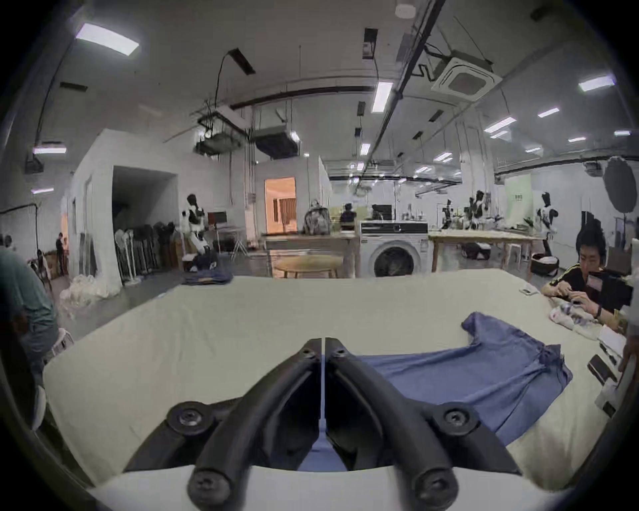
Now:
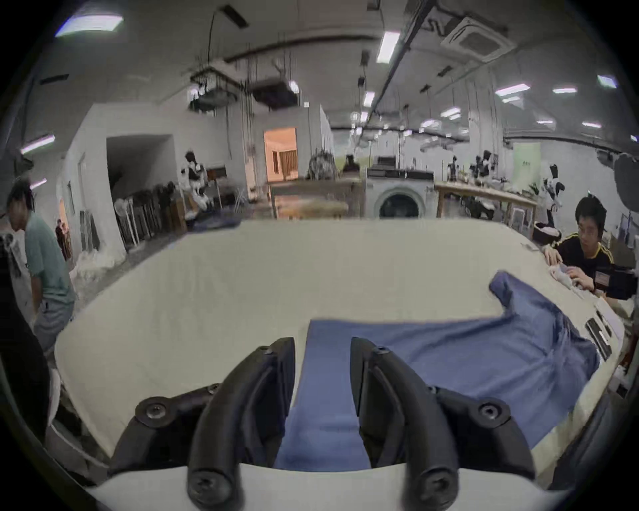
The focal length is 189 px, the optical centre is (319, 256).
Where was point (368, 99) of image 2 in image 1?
[365, 149]
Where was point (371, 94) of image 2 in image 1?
[367, 144]
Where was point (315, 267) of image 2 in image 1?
[301, 337]
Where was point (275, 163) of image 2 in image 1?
[275, 211]
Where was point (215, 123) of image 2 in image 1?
[218, 168]
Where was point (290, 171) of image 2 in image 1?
[289, 219]
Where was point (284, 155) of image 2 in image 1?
[283, 203]
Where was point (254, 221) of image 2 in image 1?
[247, 277]
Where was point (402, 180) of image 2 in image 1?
[396, 233]
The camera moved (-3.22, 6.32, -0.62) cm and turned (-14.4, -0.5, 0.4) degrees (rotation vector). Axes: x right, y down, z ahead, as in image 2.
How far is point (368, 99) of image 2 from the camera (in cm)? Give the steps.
Same point in image 1: (365, 149)
Lens distortion: too large to triangulate
Depth ≈ 510.4 cm
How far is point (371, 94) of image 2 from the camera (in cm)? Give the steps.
Same point in image 1: (367, 144)
Lens distortion: too large to triangulate
Depth ≈ 470.8 cm
